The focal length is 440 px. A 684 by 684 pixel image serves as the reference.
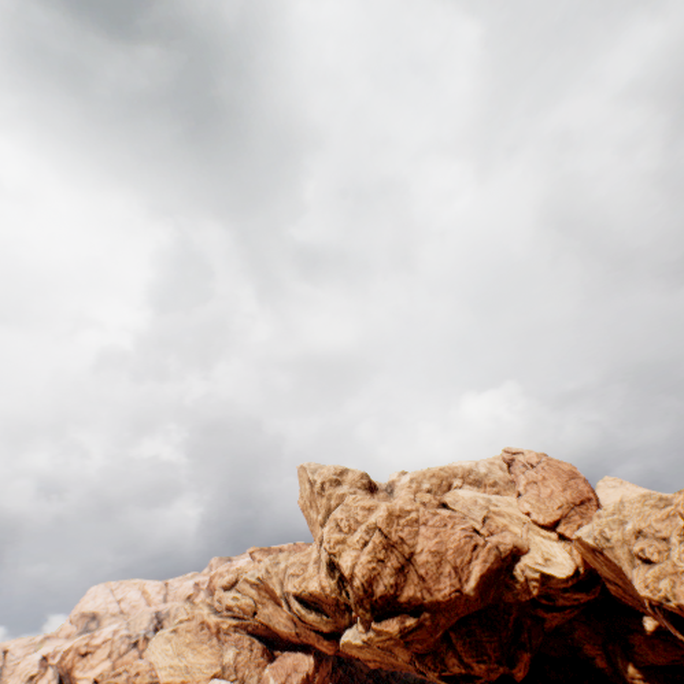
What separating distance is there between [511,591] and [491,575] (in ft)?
17.5

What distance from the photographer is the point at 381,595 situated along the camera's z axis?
5051 centimetres

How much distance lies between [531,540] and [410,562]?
18296 millimetres

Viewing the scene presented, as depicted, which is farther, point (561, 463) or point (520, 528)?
point (561, 463)

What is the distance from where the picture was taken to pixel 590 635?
59.7 m

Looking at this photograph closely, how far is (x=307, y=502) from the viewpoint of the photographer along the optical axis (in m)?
72.5

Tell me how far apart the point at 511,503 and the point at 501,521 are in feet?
18.3

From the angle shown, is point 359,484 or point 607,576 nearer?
point 607,576

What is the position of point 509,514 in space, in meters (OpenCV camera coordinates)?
(23.88, 25.43, 60.21)

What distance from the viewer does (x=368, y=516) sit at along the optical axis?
5757 centimetres

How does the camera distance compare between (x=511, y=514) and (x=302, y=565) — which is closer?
(x=511, y=514)

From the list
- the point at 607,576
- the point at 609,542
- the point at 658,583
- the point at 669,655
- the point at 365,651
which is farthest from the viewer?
the point at 365,651

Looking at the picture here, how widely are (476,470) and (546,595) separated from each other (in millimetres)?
20408

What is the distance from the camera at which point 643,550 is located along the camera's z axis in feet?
124

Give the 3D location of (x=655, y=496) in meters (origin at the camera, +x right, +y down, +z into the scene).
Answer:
(34.25, 17.52, 46.10)

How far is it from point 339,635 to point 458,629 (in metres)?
29.2

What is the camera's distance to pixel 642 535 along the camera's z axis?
130 feet

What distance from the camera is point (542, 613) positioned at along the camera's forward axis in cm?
5633

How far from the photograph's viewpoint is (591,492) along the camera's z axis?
62.4 meters

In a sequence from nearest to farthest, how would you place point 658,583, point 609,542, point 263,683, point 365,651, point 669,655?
point 658,583, point 609,542, point 669,655, point 365,651, point 263,683

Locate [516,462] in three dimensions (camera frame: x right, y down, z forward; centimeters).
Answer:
(3008, 2183, 7365)

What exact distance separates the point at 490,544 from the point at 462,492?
12.5m

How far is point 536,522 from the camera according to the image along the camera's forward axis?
192 ft
